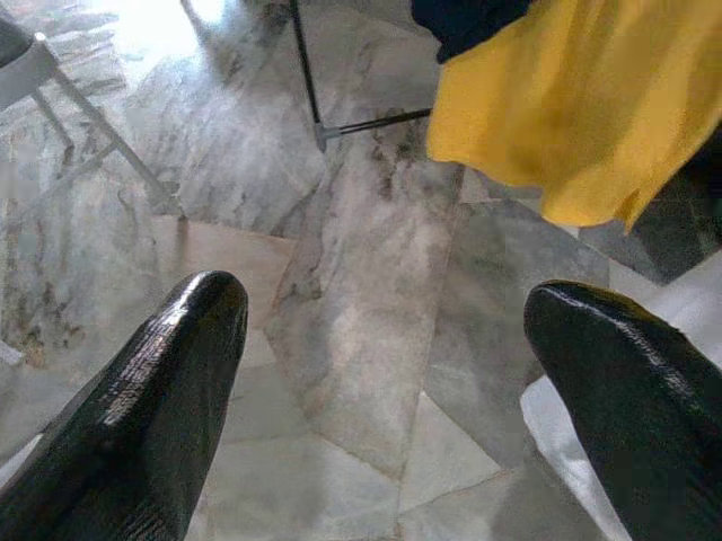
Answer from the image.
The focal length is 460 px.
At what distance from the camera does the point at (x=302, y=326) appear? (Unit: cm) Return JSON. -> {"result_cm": 84.7}
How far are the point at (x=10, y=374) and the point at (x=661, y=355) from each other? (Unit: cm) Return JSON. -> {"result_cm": 104.0}
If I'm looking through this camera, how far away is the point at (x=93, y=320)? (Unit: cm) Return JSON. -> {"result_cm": 87.2}
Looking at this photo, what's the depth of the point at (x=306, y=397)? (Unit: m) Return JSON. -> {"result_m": 0.783}
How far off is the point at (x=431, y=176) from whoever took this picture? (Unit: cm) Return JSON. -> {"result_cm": 100.8}
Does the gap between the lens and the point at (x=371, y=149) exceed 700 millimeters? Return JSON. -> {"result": true}
